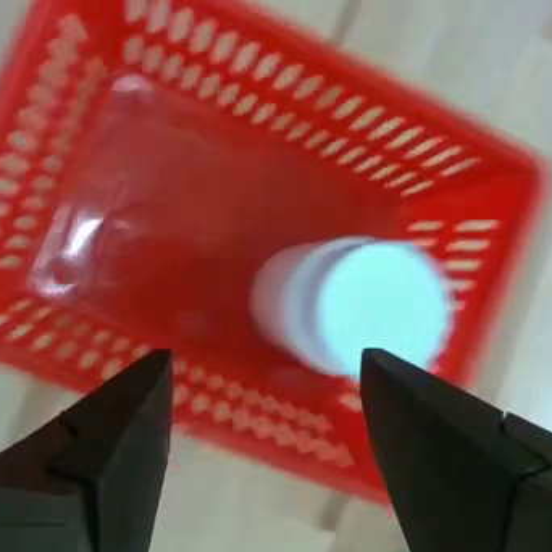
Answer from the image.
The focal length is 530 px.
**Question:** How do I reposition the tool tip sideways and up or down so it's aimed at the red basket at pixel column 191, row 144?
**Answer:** 24 mm to the left and 38 mm up should do it.

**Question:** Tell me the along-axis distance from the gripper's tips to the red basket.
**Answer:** 101 mm or so.

